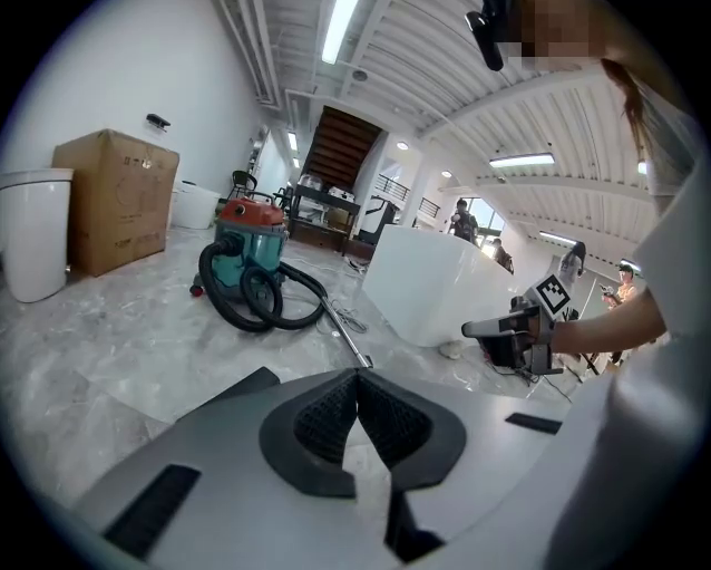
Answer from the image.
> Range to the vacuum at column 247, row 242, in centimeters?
approximately 54 centimetres
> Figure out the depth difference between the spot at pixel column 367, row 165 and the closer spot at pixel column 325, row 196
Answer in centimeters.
approximately 114 centimetres
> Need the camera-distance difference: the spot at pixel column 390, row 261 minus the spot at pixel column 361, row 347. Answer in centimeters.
approximately 43 centimetres
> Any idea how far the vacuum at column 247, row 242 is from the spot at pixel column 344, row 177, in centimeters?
approximately 449 centimetres
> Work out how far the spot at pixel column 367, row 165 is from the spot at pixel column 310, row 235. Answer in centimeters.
approximately 229 centimetres
